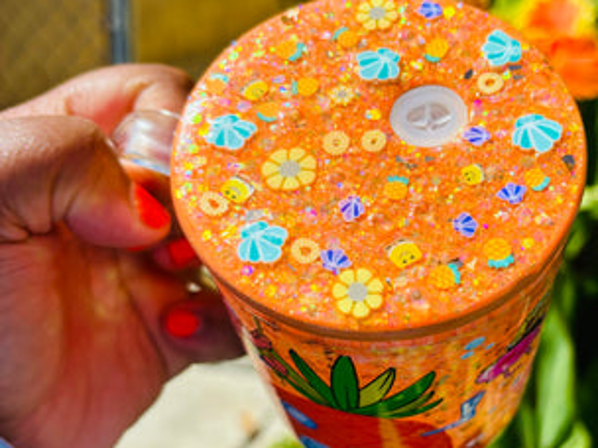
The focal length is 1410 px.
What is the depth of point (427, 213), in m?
0.315
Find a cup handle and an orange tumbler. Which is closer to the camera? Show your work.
Cup handle: at (146, 140), depth ~ 38.2 cm
Orange tumbler: at (384, 219), depth ~ 31.5 cm
Comparison: 31.5 < 38.2
Answer: orange tumbler
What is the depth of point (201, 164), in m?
0.323
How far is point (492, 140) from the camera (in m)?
0.321
